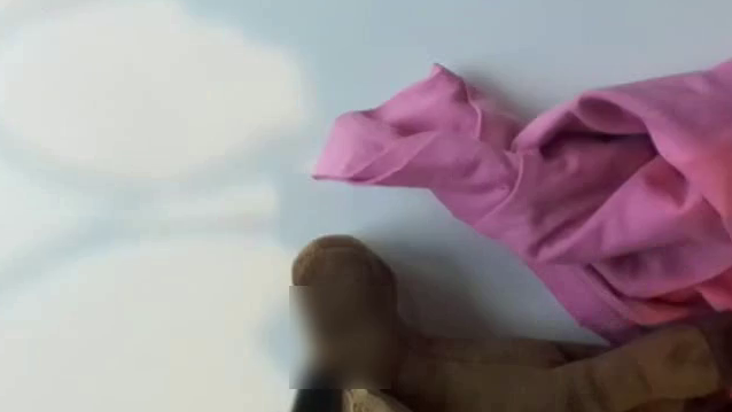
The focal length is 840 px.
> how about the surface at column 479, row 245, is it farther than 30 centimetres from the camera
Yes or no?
yes
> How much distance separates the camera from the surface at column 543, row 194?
approximately 30.7 centimetres
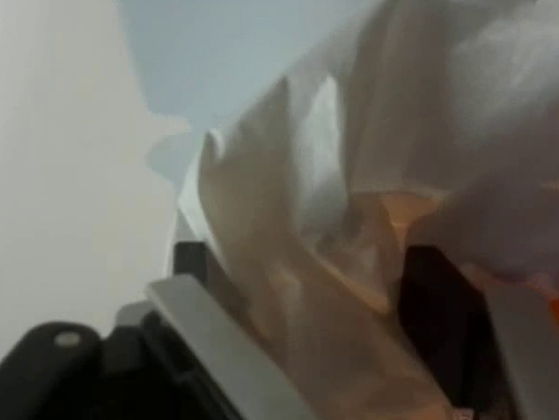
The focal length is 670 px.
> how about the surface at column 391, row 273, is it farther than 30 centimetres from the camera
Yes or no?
no
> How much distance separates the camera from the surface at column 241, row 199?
approximately 15.1 centimetres
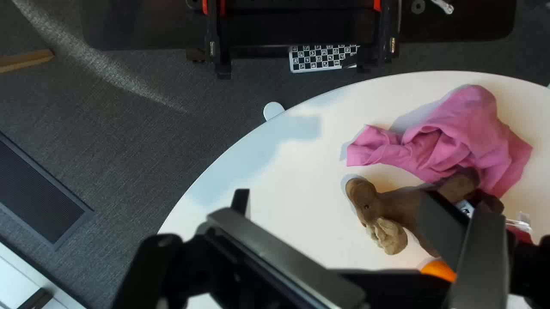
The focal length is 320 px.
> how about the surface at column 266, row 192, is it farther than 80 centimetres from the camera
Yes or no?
no
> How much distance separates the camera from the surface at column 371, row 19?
approximately 45.9 centimetres
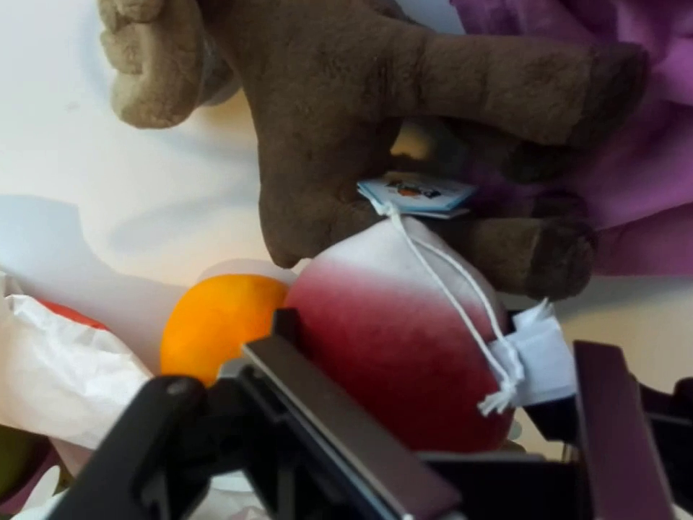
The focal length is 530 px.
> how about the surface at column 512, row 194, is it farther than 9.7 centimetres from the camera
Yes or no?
yes
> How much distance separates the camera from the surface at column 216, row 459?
approximately 11.0 centimetres
